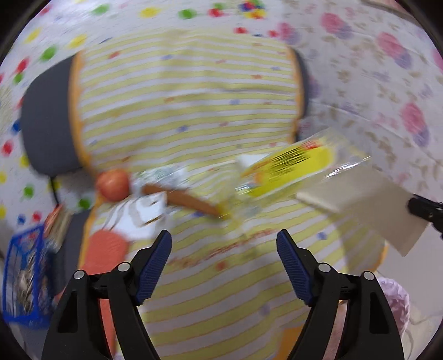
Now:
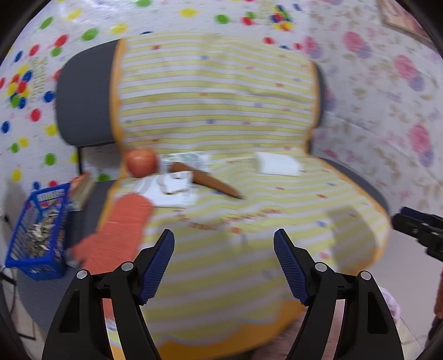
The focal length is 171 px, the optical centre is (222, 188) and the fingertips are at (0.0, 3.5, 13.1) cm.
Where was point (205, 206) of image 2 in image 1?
[184, 233]
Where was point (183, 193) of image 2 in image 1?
[157, 220]
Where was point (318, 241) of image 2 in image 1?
[320, 258]
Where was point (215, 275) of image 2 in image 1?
[203, 320]
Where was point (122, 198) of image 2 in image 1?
[95, 236]
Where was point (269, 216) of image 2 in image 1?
[260, 238]
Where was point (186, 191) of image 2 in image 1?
[160, 218]
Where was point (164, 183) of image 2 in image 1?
[136, 211]
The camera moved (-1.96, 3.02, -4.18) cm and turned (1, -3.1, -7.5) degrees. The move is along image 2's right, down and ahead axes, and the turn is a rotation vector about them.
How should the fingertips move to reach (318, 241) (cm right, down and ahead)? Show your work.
Match in image 1: (320, 258)
Lens distortion: too large to triangulate
Estimated depth: about 21.2 cm
Right of the camera: about 13.9 cm
Down from the camera: about 7.7 cm
From the fingertips = (right, down, depth) - fingertips = (13.9, 7.7, 21.2) - (0.0, 3.5, 13.1) = (13.9, 4.2, 8.1) cm
Is that point where the fingertips would close? no
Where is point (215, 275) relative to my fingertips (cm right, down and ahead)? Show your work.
Match in image 1: (203, 320)
Lens distortion: too large to triangulate
Estimated depth: about 16.8 cm
Right of the camera: about -0.8 cm
Down from the camera: about 9.4 cm
From the fingertips = (right, down, depth) - fingertips = (-0.8, 9.4, 16.8) - (0.0, 3.5, 13.1) = (-0.8, 5.9, 3.7) cm
Is that point where the fingertips would close? no
